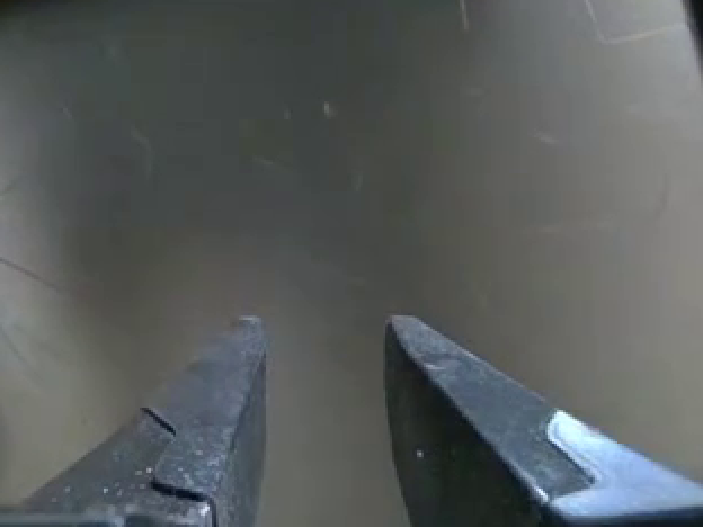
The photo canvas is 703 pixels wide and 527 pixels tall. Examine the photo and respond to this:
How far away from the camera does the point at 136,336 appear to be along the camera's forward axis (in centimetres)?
29.3

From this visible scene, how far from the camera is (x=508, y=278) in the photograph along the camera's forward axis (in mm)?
343

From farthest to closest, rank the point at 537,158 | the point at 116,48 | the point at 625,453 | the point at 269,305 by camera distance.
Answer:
the point at 537,158 → the point at 269,305 → the point at 116,48 → the point at 625,453

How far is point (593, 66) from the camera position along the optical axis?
34.4 cm

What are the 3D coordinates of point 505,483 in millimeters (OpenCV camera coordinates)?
(13, 19, 66)

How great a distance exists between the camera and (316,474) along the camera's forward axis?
32.5cm

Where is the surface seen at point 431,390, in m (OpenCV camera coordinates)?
(0.008, 0.014, 0.082)

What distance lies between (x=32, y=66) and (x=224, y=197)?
9.0 cm

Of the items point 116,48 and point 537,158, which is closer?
point 116,48

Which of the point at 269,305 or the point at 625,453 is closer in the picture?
the point at 625,453

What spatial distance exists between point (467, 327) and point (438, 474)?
0.259 meters

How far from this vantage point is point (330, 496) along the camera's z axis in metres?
0.328

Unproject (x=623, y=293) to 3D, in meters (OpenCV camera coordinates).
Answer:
(0.127, 0.014, 0.363)

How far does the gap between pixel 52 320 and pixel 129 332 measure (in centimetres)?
3.0

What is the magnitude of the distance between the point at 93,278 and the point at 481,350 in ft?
0.572

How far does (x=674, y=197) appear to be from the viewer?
365 mm

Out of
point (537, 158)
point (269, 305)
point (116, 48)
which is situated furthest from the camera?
point (537, 158)

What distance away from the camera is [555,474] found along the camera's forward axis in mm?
65

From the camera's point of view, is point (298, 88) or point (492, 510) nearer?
point (492, 510)

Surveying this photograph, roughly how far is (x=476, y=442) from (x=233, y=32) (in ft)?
0.830

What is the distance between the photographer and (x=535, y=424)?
0.074 m

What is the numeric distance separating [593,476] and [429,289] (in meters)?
0.267

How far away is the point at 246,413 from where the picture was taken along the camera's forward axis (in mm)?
79
